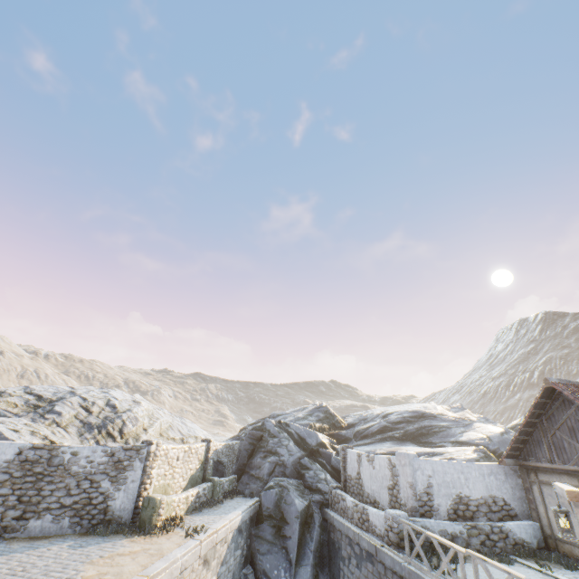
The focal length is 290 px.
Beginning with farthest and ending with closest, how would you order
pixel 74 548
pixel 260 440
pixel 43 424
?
pixel 260 440, pixel 43 424, pixel 74 548

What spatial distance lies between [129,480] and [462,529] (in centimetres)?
1353

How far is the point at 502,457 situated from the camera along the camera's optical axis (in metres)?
12.2

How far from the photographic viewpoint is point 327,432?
26.7 metres

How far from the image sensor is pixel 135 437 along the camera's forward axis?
1938cm

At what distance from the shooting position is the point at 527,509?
12.0 meters

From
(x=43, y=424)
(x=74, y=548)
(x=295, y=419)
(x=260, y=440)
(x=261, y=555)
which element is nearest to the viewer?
(x=74, y=548)

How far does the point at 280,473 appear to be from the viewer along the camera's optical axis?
723 inches

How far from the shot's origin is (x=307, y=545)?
14945 millimetres

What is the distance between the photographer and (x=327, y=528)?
15.8 metres

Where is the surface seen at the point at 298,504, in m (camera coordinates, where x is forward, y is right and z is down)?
(16.20, 0.48, 12.03)

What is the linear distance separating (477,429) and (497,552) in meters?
15.9

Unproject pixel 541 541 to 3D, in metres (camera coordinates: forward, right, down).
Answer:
(11.12, 9.68, 9.68)

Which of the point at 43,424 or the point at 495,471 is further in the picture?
the point at 43,424

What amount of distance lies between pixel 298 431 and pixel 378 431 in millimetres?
8736

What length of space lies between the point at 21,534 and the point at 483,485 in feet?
59.1

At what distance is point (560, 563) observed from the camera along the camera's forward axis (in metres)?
10.2

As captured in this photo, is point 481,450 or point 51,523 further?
point 481,450

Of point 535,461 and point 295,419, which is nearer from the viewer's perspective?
point 535,461

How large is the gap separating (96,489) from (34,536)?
6.81ft

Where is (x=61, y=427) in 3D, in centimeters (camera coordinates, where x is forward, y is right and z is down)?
(1717, -1355, 818)

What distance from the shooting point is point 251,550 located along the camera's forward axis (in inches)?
612

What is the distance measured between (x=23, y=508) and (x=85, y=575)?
16.6 ft
